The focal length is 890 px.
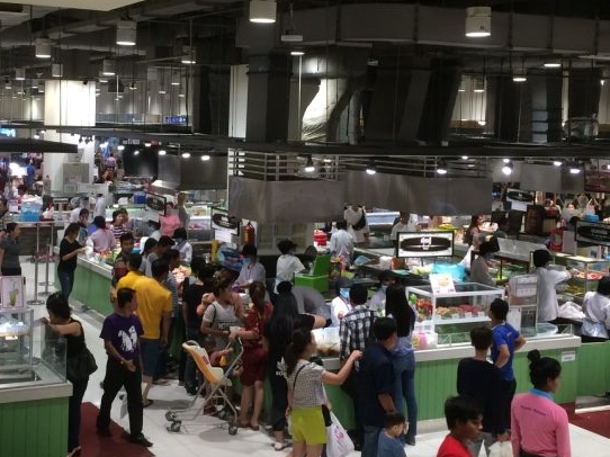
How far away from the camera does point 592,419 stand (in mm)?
10514

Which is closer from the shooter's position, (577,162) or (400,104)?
(400,104)

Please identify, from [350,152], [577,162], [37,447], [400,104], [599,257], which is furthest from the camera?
[599,257]

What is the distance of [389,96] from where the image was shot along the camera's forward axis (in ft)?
42.8

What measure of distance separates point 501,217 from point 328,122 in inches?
349

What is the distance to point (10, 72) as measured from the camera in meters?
22.2

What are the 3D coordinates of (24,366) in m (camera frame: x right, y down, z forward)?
(-2.39, 1.18, 7.45)

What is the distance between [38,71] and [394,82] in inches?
457

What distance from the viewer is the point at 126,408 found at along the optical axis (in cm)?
890

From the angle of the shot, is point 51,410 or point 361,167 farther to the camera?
point 361,167

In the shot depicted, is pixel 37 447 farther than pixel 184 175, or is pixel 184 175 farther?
pixel 184 175

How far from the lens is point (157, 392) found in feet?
34.2

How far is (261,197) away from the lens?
1130cm

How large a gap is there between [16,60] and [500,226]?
1190 cm

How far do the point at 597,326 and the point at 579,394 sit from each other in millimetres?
831

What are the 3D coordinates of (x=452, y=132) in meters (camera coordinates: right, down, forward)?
(3.02, -2.00, 18.63)

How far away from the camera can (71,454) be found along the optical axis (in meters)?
8.02

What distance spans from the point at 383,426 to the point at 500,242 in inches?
449

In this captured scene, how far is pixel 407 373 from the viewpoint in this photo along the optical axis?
25.9 ft

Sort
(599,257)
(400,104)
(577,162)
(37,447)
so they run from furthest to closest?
1. (599,257)
2. (577,162)
3. (400,104)
4. (37,447)

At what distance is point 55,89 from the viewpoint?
21.4 meters

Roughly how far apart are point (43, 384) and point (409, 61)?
750 centimetres

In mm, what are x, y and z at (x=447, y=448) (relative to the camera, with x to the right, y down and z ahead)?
(822, 1283, 5454)
